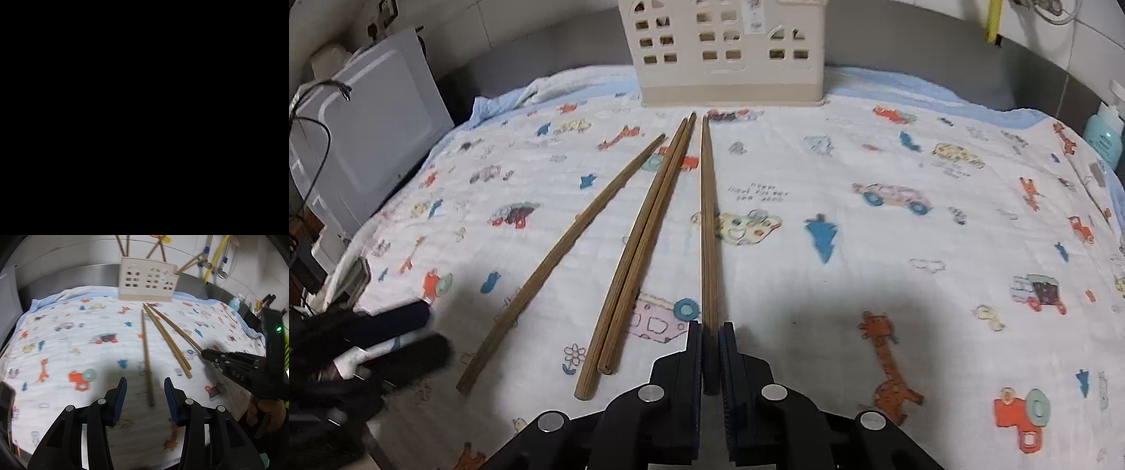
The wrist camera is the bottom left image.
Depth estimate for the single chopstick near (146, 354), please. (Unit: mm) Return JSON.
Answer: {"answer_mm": 190}
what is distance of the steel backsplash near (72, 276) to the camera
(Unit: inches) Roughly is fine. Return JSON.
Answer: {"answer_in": 11}
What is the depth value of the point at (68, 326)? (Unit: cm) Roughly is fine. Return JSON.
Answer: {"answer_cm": 21}
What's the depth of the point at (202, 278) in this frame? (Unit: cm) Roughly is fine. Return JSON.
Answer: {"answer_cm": 45}
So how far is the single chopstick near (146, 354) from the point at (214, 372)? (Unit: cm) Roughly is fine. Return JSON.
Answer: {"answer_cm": 14}
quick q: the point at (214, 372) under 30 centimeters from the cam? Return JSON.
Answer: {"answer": true}
